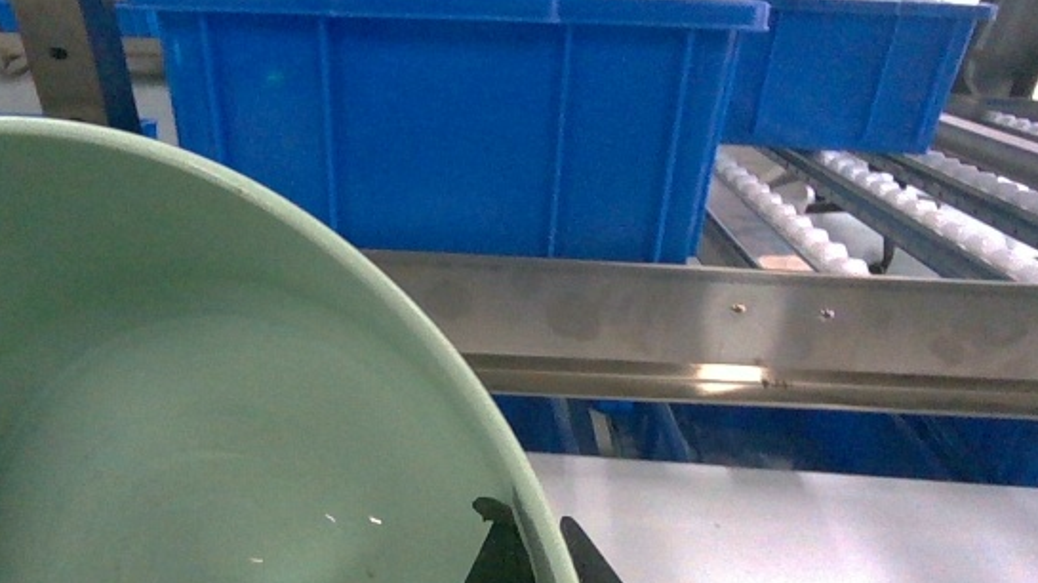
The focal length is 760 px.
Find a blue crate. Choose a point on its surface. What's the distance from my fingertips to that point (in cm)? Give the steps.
Where the fingertips would meet: at (537, 538), depth ≈ 10.1 cm
Blue crate: at (585, 86), depth ≈ 43.5 cm
Forward = object depth − fingertip depth = 43.5 − 10.1 = 33.4 cm
Right of the fingertips ≈ 5.7 cm
Down from the fingertips ≈ -18.3 cm
Total distance = √(forward² + right² + down²) = √(33.4² + 5.7² + (-18.3)²) = 38.5 cm
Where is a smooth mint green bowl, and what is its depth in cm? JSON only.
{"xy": [170, 458], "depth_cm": 11.1}
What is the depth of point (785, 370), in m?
0.52
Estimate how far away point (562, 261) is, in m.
0.47
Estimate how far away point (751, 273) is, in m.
0.48
